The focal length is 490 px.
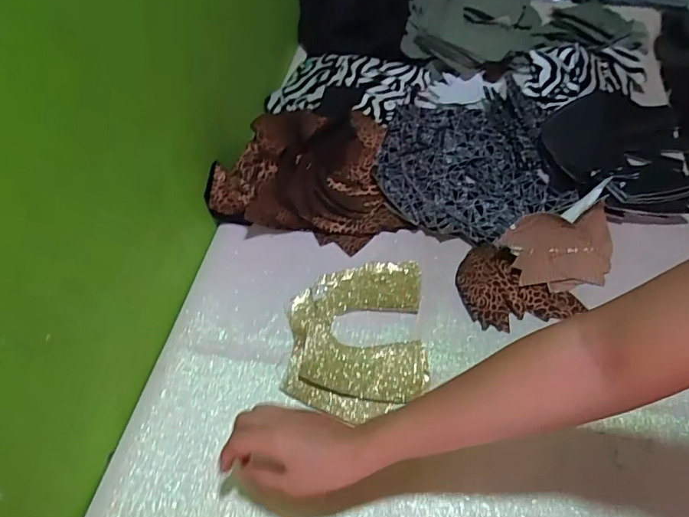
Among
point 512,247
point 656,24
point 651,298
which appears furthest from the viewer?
point 656,24

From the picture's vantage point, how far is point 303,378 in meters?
0.519

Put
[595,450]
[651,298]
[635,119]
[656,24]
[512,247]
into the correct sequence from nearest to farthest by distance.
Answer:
1. [651,298]
2. [595,450]
3. [512,247]
4. [635,119]
5. [656,24]

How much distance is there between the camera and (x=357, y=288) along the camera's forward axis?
1.884ft

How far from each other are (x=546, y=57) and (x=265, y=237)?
51.5cm

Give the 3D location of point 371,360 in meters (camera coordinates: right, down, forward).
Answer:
(0.030, 0.109, 0.525)

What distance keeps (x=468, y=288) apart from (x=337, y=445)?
246 mm

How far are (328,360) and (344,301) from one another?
0.072 metres

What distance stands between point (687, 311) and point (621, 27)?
2.417 ft

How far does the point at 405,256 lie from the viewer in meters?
0.610

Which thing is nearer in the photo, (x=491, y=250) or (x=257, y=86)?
(x=491, y=250)

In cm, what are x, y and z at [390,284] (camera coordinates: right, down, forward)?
(5.6, 3.1, 58.0)

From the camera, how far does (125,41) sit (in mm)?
504

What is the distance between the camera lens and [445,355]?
52.5cm

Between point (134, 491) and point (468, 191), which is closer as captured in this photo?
point (134, 491)

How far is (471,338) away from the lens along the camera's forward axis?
53.6 cm

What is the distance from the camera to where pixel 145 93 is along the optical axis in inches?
21.66

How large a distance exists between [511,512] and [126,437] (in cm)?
37.5

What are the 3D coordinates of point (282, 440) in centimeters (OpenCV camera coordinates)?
(-4.9, 14.8, 40.6)

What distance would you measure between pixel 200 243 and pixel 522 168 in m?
0.434

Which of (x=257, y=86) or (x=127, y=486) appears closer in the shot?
(x=127, y=486)

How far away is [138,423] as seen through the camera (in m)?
0.513

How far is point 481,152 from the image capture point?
67.4 cm
